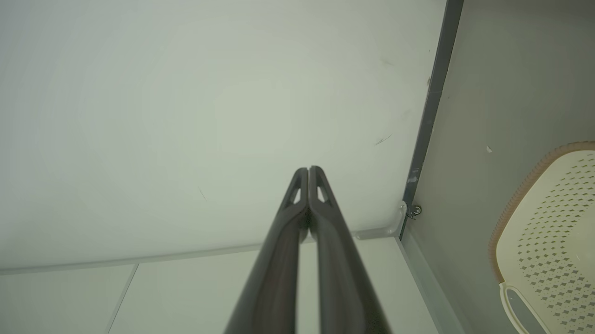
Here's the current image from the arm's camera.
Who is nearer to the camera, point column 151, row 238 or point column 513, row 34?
Point column 513, row 34 is nearer the lens.
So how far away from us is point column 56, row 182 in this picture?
62.8 centimeters, roughly.
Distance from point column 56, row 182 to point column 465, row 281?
approx 116.4 centimeters
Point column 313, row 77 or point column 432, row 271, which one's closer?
Closer: point column 313, row 77
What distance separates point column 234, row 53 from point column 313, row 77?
That's roughly 20.2 centimeters.
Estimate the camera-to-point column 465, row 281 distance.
About 61.1 centimeters from the camera.
